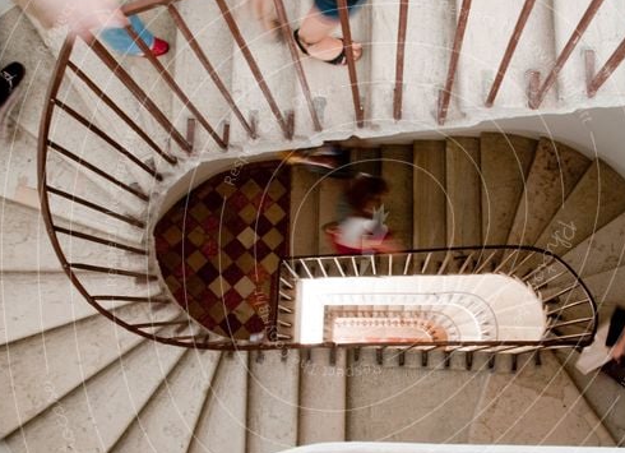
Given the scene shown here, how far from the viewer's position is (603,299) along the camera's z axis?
11.1 ft

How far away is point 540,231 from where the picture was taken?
148 inches

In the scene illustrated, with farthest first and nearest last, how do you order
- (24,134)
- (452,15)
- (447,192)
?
(447,192) → (24,134) → (452,15)

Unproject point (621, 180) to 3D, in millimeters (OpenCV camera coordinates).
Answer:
(2110, -315, 3696)

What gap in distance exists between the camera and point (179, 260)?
4262mm

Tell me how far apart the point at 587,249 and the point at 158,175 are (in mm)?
2669

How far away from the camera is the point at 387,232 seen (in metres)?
4.09

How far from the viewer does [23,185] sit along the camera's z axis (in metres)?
2.75

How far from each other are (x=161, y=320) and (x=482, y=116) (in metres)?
2.16

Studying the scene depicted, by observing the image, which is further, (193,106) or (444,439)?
(444,439)

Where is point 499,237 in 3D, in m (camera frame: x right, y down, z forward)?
(1.33, 0.08, 3.92)

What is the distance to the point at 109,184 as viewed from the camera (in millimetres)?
2827

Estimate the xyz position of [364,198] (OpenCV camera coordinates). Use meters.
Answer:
(0.36, -0.19, 3.87)

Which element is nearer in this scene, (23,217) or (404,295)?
(23,217)

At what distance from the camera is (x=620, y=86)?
6.11 feet

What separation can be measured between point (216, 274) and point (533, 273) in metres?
2.31

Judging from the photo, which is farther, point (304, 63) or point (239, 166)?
point (239, 166)

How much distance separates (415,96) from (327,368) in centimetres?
186

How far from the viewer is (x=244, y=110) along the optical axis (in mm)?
2424

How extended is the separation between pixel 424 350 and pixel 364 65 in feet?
6.52

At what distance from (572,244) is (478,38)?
2.06 metres

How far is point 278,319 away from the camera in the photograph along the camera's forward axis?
411 cm

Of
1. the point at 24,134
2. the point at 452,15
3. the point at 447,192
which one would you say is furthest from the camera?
the point at 447,192
